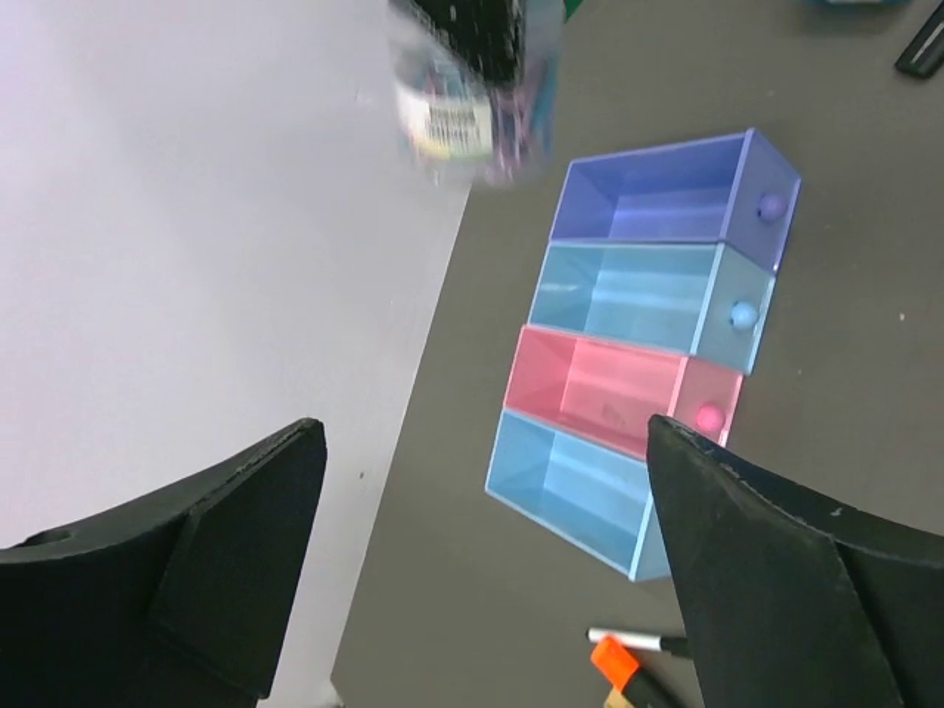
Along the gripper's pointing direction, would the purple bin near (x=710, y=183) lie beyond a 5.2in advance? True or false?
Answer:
True
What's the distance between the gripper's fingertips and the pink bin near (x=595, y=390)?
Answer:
15.0in
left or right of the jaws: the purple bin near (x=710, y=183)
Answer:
Right
